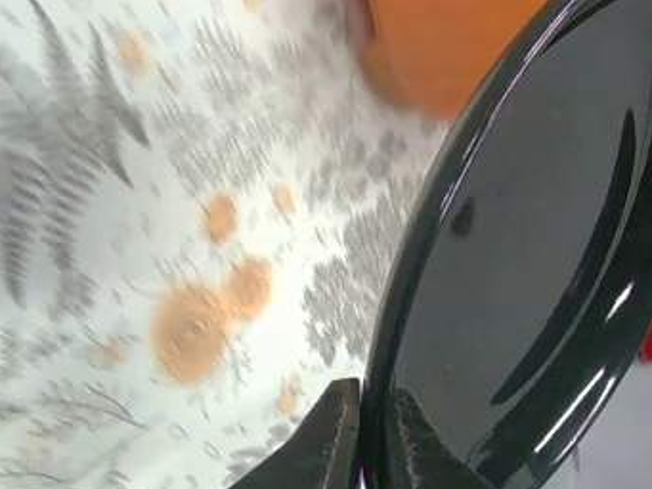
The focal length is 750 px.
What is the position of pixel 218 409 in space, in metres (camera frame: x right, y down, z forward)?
(-0.051, 0.079, 0.355)

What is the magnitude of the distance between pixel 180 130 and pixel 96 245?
66mm

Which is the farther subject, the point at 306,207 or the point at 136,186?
the point at 306,207

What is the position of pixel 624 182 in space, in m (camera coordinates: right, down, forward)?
(0.083, -0.017, 0.205)

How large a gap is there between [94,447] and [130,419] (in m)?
0.020

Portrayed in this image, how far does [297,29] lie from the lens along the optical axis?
0.395 meters

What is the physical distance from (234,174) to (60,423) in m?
0.138

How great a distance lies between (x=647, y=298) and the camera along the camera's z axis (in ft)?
0.722

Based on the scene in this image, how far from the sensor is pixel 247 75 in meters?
0.368

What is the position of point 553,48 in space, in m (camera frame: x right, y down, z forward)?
(0.045, -0.038, 0.148)

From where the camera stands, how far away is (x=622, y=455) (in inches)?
27.81

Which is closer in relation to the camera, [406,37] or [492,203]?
[492,203]

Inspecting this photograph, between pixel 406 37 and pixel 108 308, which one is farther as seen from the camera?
pixel 406 37

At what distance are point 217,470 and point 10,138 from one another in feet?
0.573

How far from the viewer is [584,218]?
0.199 meters

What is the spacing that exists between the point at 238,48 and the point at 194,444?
0.607ft

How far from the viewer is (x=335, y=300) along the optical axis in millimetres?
424

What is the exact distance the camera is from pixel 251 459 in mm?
372

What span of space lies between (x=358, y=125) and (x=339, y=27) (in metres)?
0.054

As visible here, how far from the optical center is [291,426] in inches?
15.61

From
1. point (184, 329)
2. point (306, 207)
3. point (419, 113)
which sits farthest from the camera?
point (419, 113)

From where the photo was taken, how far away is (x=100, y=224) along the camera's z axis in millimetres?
305

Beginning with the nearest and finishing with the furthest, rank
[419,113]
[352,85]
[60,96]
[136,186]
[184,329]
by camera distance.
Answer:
1. [60,96]
2. [136,186]
3. [184,329]
4. [352,85]
5. [419,113]
